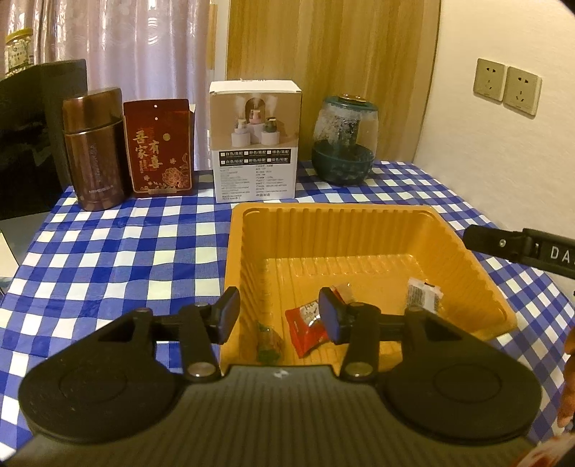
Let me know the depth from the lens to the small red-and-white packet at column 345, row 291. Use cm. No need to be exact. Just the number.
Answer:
28
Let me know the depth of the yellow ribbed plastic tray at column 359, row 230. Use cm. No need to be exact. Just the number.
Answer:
33
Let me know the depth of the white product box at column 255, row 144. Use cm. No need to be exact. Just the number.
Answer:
38
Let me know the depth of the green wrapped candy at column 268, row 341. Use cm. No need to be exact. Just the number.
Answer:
22
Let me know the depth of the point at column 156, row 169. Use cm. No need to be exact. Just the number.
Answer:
40
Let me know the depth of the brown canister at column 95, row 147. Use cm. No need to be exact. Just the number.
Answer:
33
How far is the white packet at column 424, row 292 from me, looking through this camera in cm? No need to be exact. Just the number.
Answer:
26
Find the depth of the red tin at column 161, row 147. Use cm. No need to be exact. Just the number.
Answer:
38
